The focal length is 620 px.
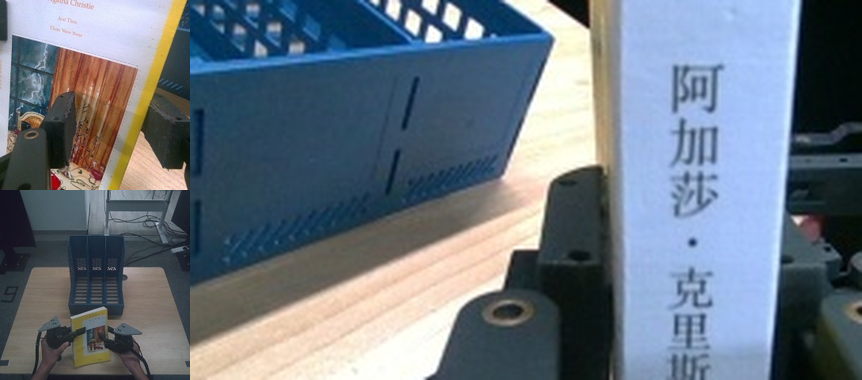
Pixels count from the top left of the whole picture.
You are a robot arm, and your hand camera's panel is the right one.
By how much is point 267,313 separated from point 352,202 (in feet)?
0.193

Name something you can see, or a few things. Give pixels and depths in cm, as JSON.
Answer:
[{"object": "blue rack", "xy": [302, 146], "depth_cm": 23.6}]

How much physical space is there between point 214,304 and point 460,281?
9.6 centimetres

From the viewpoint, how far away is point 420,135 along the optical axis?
28.2 centimetres

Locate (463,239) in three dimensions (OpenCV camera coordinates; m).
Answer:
(-0.030, 0.025, 0.310)

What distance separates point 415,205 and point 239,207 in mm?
96

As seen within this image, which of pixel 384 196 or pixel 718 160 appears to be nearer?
pixel 718 160

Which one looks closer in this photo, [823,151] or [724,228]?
[724,228]

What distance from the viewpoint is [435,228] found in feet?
1.015

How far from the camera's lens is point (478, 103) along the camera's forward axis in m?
0.299

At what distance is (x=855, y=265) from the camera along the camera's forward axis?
15.4 cm

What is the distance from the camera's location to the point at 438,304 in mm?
271

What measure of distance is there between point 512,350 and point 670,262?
0.069 ft

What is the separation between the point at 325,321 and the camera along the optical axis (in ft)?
0.808

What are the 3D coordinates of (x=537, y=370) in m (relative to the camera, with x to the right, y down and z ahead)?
(0.001, 0.020, 0.066)

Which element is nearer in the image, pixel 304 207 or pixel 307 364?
pixel 307 364

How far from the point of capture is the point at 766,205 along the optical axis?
0.060m

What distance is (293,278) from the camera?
25.8cm
